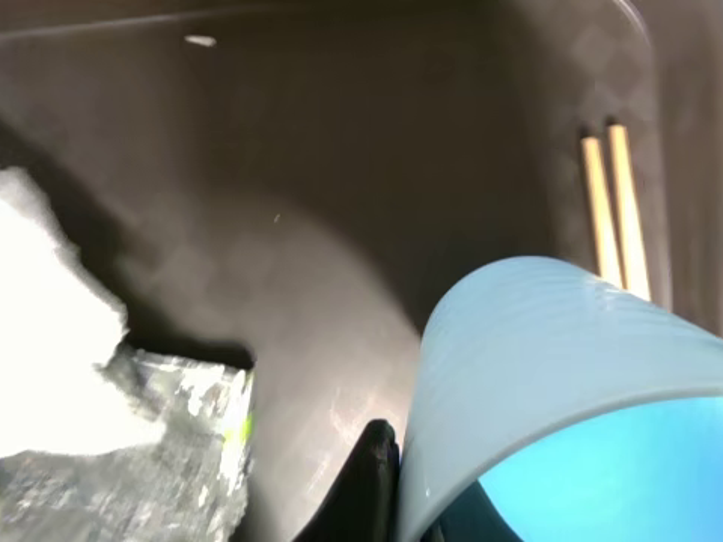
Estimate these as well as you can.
dist the surface at [187, 443] to the surface at [157, 143]? Answer: about 8.3cm
Give me the direct distance from the surface at [158, 33] to the surface at [225, 48]. Answer: about 1.7cm
Which has the larger distance to the camera, the surface at [327, 437] or the surface at [225, 48]? Answer: the surface at [327, 437]
